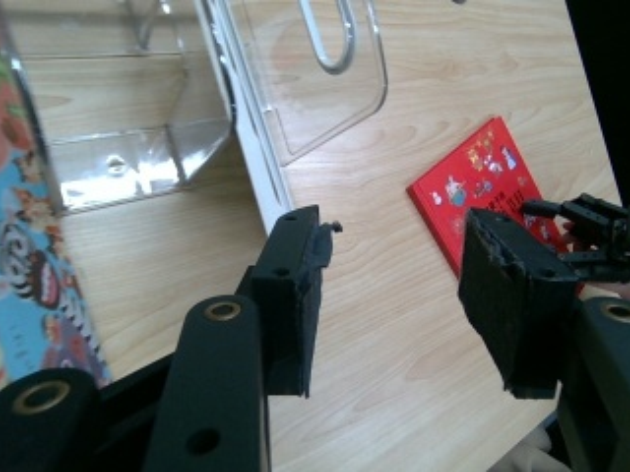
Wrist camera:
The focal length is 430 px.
Question: does the red book at (469, 181) sit further than 90 centimeters away from the lens
Answer yes or no.
Answer: no

Question: Along the viewing direction, how far away is the spot at (12, 156)?
Answer: 24.1 centimeters

Question: how far away is the spot at (414, 58) from the camera in this shot
Answer: 44.3 centimeters

Question: Can you tell me whether the spot at (459, 347) or the spot at (201, 451) is closer to the camera?
Answer: the spot at (201, 451)

